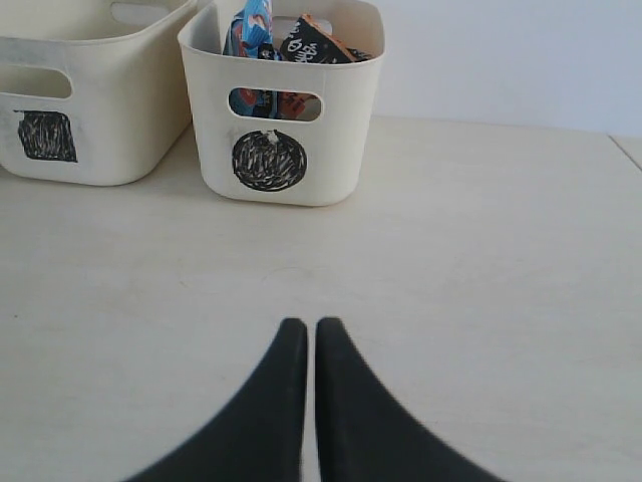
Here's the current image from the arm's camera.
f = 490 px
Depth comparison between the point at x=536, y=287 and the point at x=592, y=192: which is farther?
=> The point at x=592, y=192
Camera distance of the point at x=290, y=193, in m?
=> 0.461 m
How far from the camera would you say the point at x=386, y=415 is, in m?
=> 0.076 m
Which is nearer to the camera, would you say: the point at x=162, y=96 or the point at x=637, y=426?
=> The point at x=637, y=426
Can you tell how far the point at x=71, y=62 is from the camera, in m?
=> 0.397 m
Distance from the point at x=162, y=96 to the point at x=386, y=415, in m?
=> 0.474 m
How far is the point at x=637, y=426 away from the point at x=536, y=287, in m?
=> 0.123 m
